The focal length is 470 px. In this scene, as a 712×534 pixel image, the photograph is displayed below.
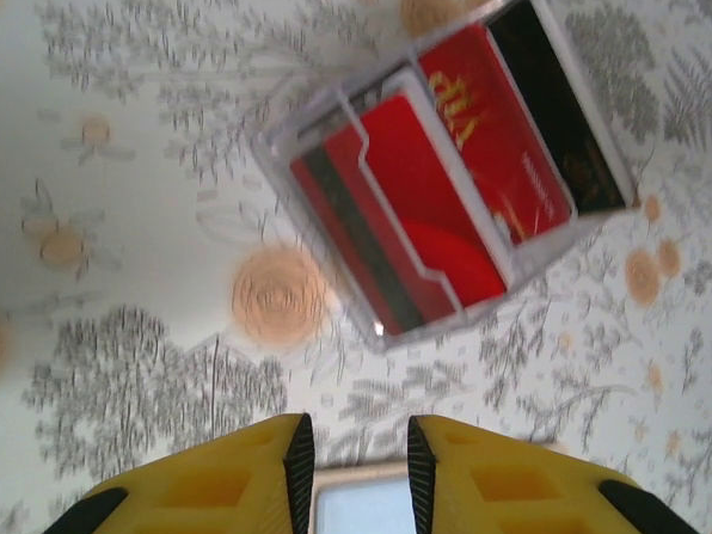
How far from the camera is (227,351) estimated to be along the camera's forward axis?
0.175m

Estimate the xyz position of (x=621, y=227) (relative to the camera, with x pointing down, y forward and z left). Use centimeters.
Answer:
(-2.7, 31.3, -18.0)

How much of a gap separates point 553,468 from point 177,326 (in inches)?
5.38

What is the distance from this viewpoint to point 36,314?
0.147 m

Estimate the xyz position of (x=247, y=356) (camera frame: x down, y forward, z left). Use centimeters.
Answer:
(3.4, 17.8, 4.1)

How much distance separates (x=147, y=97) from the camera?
0.172m

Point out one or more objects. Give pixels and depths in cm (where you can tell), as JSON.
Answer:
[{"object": "clear box", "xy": [314, 103]}, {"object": "credit cards", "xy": [446, 204], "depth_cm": 17.5}]

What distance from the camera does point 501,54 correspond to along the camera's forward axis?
6.80 inches

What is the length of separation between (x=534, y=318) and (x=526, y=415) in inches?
2.06

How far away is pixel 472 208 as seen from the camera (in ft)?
0.571

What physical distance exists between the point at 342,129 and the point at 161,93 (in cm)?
7.0

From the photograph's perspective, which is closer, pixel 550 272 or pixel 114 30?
pixel 114 30

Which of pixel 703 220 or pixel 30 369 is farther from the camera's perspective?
pixel 703 220

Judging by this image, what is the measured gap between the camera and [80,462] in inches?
5.81

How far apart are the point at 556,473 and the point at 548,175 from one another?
0.466ft

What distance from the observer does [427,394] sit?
21.7 centimetres

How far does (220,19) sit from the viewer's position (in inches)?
7.47

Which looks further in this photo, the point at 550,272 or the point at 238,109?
the point at 550,272
